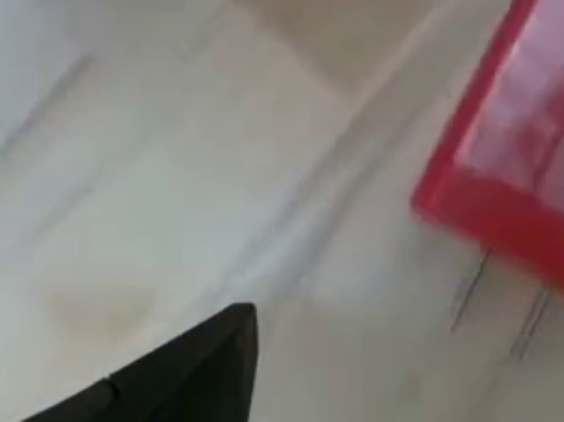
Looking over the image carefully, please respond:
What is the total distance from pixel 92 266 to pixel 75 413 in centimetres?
7.8

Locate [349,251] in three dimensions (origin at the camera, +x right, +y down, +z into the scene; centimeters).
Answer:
(1.5, 0.9, 13.0)

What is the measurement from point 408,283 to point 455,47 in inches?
2.07

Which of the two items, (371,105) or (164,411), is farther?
(371,105)

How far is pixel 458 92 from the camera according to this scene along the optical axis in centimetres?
12.8

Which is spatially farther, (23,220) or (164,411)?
(23,220)

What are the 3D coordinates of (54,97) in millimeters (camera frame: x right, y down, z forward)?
(-52, -26, 149)

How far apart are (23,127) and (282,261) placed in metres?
0.069

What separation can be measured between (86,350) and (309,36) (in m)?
0.087

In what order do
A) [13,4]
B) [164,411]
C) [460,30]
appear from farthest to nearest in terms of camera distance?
1. [13,4]
2. [460,30]
3. [164,411]

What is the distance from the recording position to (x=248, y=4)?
0.140 meters

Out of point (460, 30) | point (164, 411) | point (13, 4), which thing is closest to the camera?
point (164, 411)

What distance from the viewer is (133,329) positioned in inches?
5.51

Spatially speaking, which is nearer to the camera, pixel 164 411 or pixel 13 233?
pixel 164 411

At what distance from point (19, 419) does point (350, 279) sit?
8.3 cm

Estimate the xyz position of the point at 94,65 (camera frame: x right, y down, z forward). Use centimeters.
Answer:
(-4.3, -3.4, 14.7)

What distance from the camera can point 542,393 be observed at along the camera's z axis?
0.119m

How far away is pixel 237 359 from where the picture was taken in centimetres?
9.3

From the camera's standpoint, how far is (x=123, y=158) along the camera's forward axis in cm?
14.4

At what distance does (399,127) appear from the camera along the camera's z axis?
0.427ft

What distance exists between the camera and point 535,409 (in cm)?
11.9

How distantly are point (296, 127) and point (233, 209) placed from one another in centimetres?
2.3

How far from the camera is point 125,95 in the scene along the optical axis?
14.5 cm
